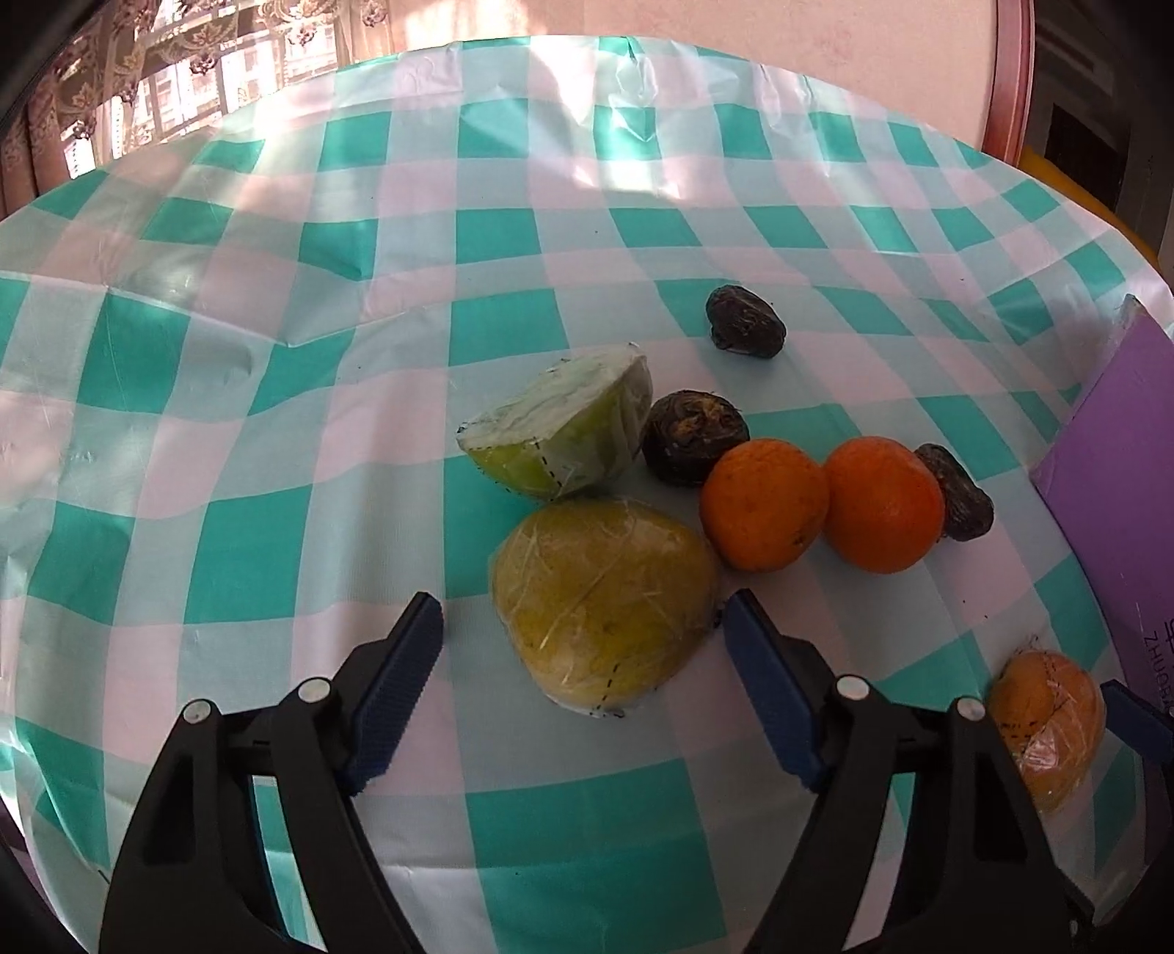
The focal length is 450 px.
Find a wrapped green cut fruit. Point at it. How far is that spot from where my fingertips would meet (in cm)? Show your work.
Where the fingertips would meet: at (584, 600), depth ~ 13.1 cm
Wrapped green cut fruit: at (569, 434), depth ~ 10.7 cm
Ahead = object depth - fingertip depth = 10.7 - 13.1 = -2.4 cm
Right of the fingertips ~ -0.3 cm
Down from the fingertips ~ -4.6 cm
Straight-line distance = sqrt(ahead**2 + right**2 + down**2) = sqrt((-2.4)**2 + (-0.3)**2 + (-4.6)**2) = 5.2 cm
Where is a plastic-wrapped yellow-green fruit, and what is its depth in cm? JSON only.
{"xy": [606, 613], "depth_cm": 9.7}
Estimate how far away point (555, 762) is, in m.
0.098
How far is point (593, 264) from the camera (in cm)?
25.7
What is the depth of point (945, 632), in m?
0.111
